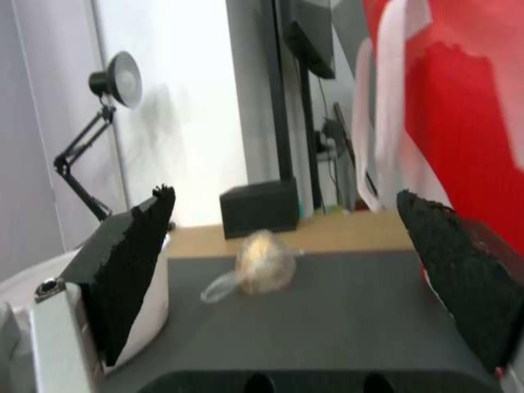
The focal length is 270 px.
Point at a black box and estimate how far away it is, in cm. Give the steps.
Location: (251, 208)
Edge pixels: (222, 213), (298, 203)
Size in pixels = sqrt((298 - 222)^2 + (213 - 203)^2) = 77 px
Physical size ≈ 20.8 cm
Depth = focal length * physical size / size in pixels = 270 * 20.8 / 77 = 72.9 cm
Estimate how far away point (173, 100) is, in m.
0.922
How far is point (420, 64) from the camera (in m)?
0.181
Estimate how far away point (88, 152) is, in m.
1.055
